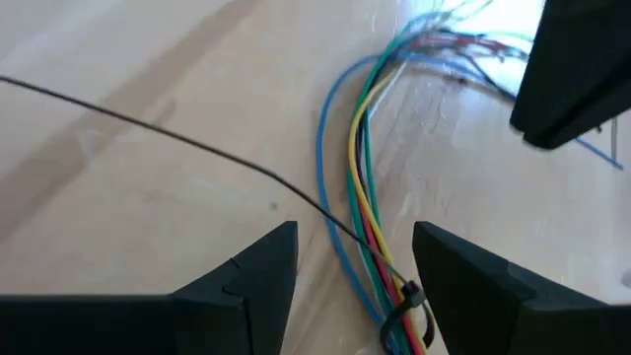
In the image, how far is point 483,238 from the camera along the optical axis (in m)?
0.165

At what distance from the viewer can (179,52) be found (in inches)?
5.45

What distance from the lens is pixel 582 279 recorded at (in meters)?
0.182

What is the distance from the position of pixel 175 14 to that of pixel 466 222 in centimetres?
17.3

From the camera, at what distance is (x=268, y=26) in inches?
6.40

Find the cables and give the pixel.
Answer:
[367, 213]

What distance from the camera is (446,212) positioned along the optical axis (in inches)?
6.37

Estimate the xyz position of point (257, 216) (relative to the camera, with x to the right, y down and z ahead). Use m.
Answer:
(-0.024, 0.014, 0.126)

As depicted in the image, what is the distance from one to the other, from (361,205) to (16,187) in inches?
4.80

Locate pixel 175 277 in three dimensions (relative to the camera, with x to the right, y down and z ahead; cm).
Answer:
(-4.9, 3.3, 10.8)

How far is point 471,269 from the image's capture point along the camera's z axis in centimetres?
6.9

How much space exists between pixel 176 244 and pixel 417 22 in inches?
7.81

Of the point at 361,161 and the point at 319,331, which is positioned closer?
the point at 319,331

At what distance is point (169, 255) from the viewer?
0.109 meters

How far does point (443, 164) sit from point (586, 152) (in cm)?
14.1

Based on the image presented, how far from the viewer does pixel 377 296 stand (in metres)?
0.132

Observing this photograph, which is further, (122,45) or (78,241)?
(122,45)
